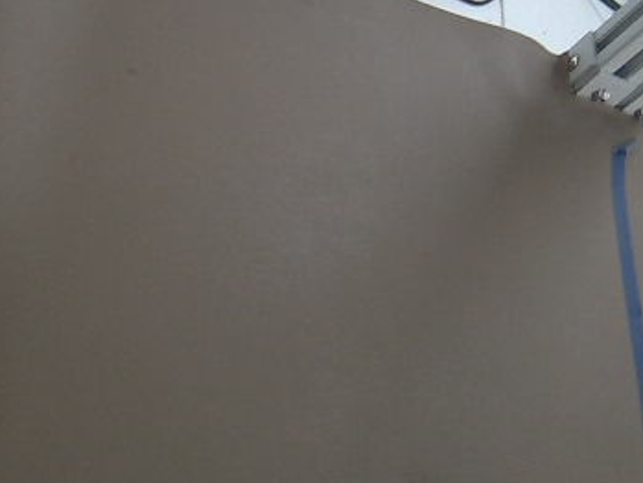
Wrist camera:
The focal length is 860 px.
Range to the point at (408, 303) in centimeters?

39.3 centimetres from the camera.

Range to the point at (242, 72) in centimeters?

41.1 centimetres from the camera.

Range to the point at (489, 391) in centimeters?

39.0 centimetres from the camera.

